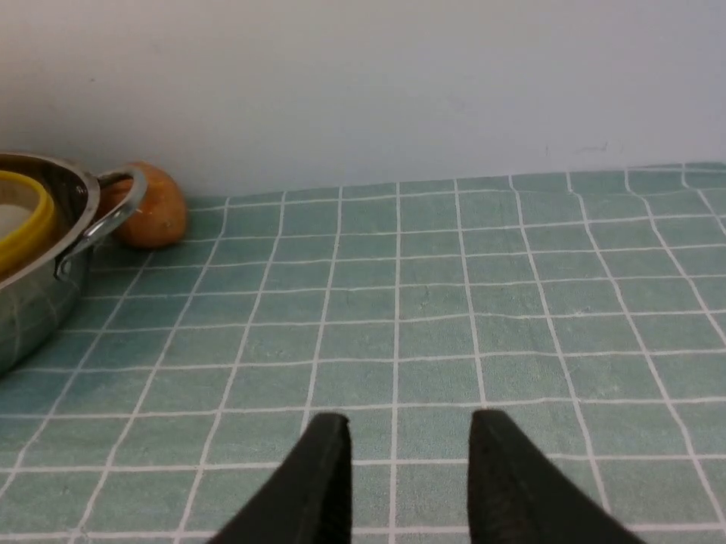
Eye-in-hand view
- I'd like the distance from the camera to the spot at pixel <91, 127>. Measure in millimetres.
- approximately 579 mm
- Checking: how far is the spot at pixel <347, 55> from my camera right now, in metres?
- approximately 0.536 m
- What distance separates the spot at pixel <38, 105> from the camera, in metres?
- approximately 0.571 m
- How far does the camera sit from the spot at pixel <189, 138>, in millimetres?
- approximately 580 mm
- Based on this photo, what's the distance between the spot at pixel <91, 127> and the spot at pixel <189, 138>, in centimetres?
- approximately 8.0 cm
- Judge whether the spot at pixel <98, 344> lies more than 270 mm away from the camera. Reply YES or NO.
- YES
